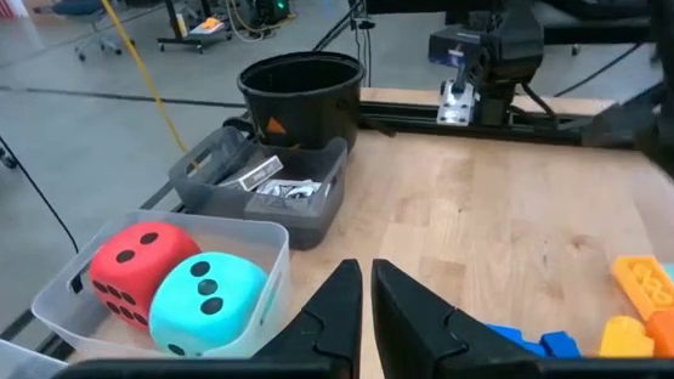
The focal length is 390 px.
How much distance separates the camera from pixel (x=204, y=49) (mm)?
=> Its depth is about 3971 millimetres.
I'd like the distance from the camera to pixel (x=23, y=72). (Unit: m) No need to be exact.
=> The depth is 3.87 metres.
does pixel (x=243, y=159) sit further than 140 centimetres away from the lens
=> Nope
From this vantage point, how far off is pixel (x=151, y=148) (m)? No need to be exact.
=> About 2.42 metres.
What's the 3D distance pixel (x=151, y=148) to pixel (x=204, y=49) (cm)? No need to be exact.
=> The distance is about 195 centimetres.
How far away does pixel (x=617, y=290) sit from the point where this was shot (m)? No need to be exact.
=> Around 0.38 metres.
